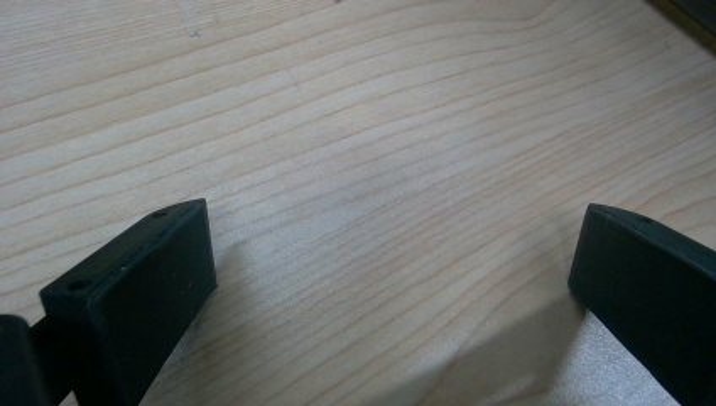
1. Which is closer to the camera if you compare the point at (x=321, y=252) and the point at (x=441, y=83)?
The point at (x=321, y=252).
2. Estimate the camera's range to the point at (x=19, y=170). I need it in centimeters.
~11.0 centimeters.
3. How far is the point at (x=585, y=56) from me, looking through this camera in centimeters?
~13.1 centimeters.
